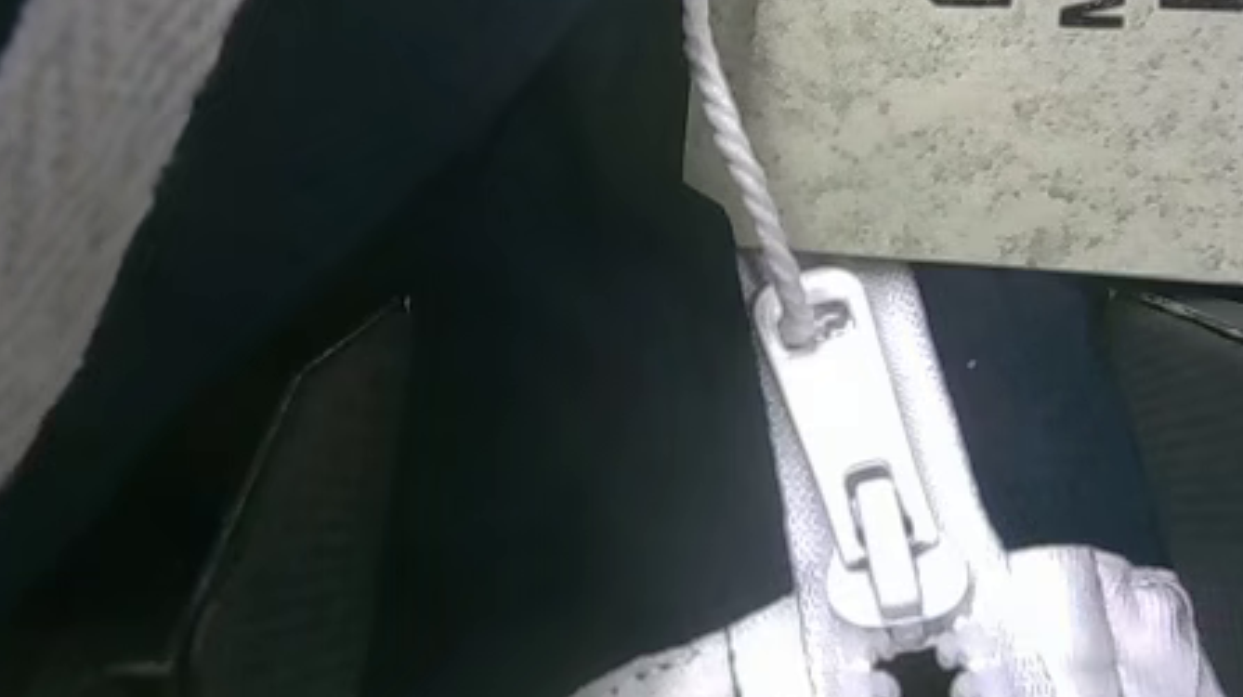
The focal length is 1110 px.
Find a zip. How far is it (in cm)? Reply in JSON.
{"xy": [893, 584], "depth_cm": 9.2}
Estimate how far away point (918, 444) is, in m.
0.097
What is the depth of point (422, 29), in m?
0.069
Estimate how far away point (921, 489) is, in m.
0.094
